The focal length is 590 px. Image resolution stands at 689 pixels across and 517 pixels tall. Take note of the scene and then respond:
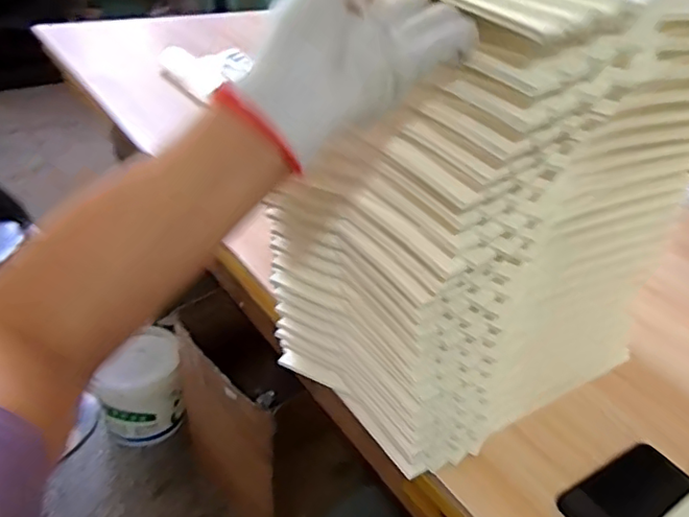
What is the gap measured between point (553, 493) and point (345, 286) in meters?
0.302

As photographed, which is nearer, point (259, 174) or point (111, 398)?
point (259, 174)

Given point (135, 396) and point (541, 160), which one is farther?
point (135, 396)

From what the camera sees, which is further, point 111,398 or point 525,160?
point 111,398

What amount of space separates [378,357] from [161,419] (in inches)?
43.59

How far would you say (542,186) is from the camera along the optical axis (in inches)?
17.52

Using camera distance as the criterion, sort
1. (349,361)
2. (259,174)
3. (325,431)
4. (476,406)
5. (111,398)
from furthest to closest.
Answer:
1. (111,398)
2. (325,431)
3. (349,361)
4. (476,406)
5. (259,174)

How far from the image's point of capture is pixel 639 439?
2.148 feet

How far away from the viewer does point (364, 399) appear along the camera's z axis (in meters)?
0.629

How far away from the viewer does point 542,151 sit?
0.408 m

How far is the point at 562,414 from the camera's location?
2.211 ft

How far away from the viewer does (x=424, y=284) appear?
47.5 centimetres

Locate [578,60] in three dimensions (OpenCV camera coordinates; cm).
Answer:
(14.3, -12.1, 36.7)

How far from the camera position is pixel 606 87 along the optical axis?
0.386 m

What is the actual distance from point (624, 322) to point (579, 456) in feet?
0.624

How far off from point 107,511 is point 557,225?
50.28 inches

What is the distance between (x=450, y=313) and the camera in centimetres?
49.5

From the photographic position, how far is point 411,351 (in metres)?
0.522

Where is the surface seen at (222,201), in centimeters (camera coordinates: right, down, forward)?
(-6.5, -3.0, 32.5)

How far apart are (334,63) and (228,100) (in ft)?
0.199

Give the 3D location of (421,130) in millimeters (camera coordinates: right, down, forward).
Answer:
(57, -94, 446)

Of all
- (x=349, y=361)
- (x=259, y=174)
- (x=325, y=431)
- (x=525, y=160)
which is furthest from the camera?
(x=325, y=431)

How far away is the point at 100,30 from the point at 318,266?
4.876ft
